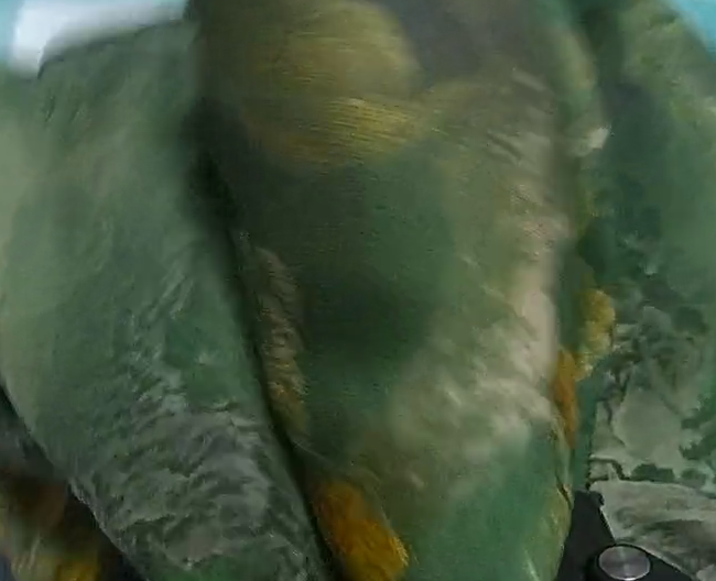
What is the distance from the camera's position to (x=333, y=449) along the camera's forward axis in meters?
0.075

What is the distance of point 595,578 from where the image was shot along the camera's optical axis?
0.075 meters

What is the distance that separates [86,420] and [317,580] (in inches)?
1.39

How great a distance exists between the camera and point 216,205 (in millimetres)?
89

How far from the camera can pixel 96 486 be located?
0.254 ft

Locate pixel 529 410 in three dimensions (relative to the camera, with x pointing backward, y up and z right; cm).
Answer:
(-7.4, -1.4, 1.9)

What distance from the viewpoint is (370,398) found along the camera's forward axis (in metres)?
0.075

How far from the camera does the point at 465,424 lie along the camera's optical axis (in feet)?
0.238

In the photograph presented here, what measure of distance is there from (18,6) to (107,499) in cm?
23.0

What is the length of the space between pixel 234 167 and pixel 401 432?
0.040m

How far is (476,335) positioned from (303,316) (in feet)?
0.067

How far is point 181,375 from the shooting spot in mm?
79

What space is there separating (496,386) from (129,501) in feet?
0.149

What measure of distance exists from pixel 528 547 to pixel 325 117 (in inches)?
2.21

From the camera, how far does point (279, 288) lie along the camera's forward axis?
82 mm

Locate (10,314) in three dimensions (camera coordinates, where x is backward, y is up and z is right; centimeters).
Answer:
(-9.2, -0.4, -5.2)

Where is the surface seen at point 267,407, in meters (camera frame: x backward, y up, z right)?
(-0.080, -0.014, -0.011)

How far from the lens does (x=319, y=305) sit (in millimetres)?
79
